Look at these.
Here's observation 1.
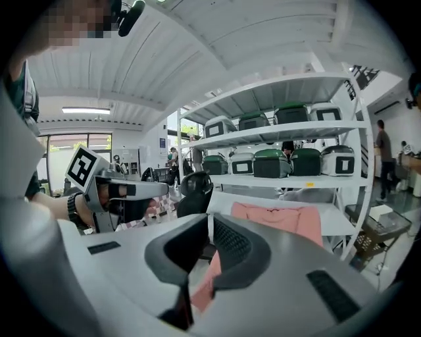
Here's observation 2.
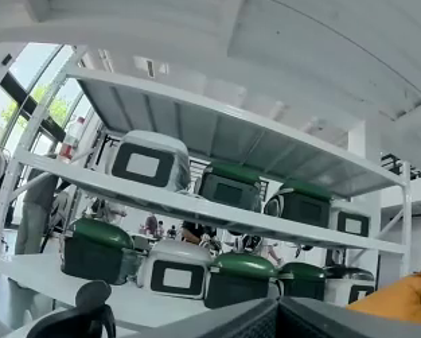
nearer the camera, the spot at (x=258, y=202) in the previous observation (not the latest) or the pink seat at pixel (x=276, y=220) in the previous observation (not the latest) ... pink seat at pixel (x=276, y=220) in the previous observation (not the latest)
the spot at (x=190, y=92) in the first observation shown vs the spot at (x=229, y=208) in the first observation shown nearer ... spot at (x=229, y=208) in the first observation shown
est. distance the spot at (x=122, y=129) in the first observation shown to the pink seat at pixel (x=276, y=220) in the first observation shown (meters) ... 4.664
